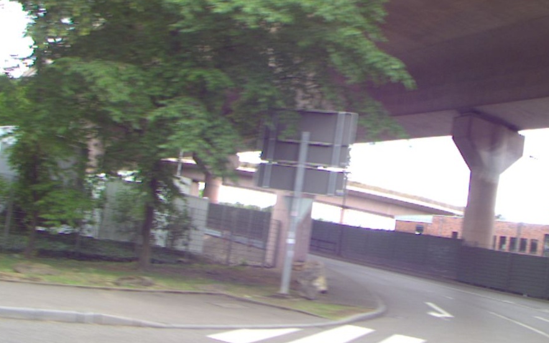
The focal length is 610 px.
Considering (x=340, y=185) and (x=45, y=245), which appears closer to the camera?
(x=340, y=185)

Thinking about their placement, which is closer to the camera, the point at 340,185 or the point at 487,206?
the point at 340,185

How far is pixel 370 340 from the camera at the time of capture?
9.87 metres

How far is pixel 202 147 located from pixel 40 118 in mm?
3492

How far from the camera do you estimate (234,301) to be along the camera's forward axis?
1268 cm

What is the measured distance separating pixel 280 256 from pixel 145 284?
1708 centimetres

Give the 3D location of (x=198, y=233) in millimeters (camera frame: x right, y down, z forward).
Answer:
(-3520, 2798, 28795)

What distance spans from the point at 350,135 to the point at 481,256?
2319 cm

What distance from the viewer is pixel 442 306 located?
18.8 meters

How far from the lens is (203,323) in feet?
30.3

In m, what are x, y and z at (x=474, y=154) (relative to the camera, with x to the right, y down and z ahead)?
(12.07, -0.99, 36.56)

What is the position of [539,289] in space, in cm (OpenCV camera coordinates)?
(1393, 591, 3090)

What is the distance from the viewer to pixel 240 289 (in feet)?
50.5

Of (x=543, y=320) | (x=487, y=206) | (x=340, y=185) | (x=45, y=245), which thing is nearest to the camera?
(x=340, y=185)

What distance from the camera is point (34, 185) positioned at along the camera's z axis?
17977mm

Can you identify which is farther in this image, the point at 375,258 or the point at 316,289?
the point at 375,258

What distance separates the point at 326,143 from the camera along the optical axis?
1480 centimetres

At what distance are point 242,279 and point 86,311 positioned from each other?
10.5 m

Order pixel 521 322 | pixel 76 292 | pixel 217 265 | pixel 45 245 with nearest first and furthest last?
pixel 76 292 → pixel 521 322 → pixel 45 245 → pixel 217 265

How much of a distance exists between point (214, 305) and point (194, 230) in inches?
561

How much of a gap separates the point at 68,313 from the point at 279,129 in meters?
8.19

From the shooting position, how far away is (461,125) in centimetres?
3665

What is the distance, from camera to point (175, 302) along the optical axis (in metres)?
11.0
